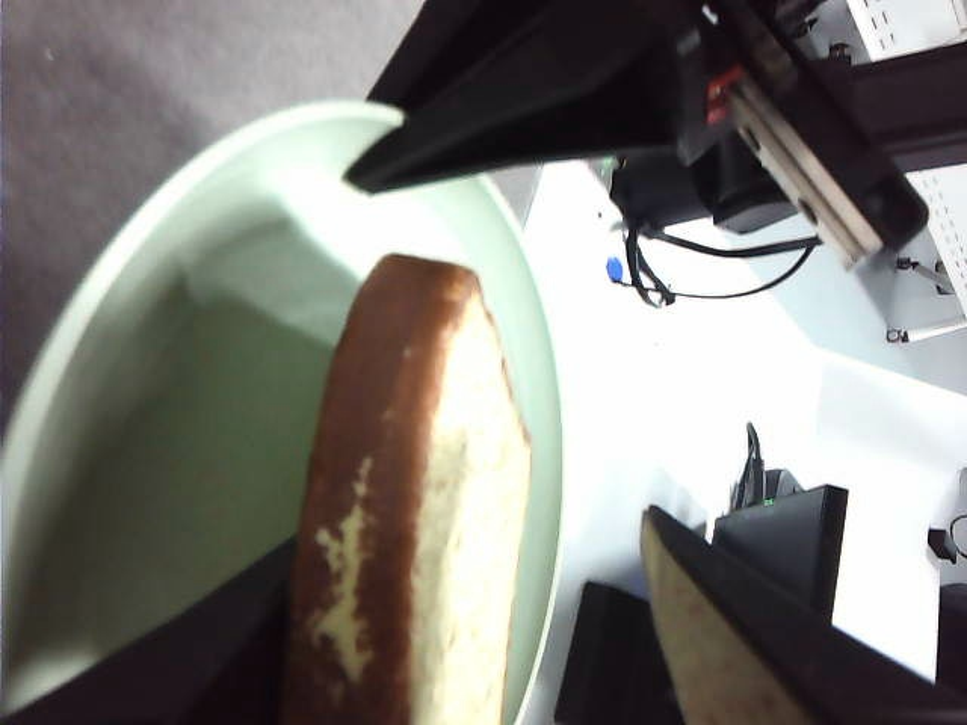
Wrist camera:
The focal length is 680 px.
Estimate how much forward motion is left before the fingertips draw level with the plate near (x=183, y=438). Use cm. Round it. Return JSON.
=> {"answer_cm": 2}
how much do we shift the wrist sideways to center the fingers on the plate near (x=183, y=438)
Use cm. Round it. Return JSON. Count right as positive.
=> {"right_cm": -6}
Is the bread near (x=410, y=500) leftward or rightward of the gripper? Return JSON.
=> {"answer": "left"}
